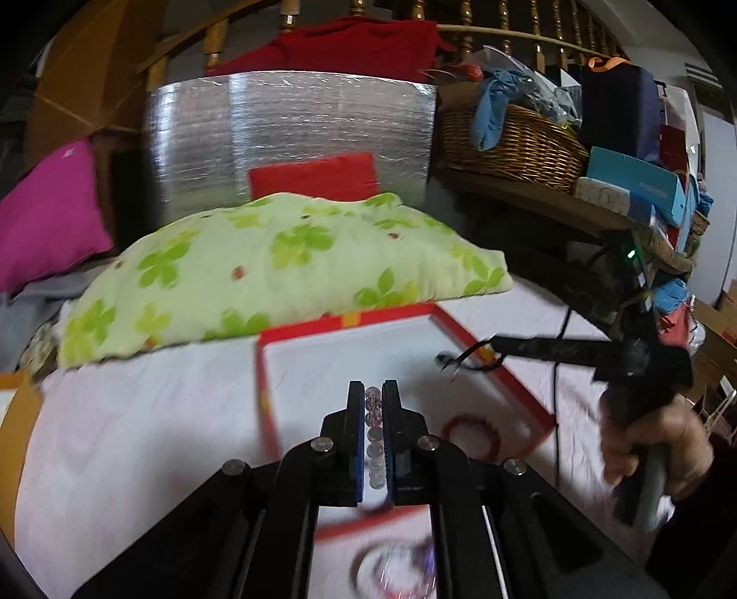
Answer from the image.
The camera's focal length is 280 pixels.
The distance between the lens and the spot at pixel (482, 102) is 51.7 cm.
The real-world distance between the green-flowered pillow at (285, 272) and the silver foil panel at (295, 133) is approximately 66.4 cm.
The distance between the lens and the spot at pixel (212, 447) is 22.8 cm.
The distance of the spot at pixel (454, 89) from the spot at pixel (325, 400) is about 90.8 cm.
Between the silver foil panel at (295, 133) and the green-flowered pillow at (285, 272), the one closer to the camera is the green-flowered pillow.
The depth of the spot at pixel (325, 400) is 29.2 cm.
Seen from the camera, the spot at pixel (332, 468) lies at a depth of 7.3 cm.
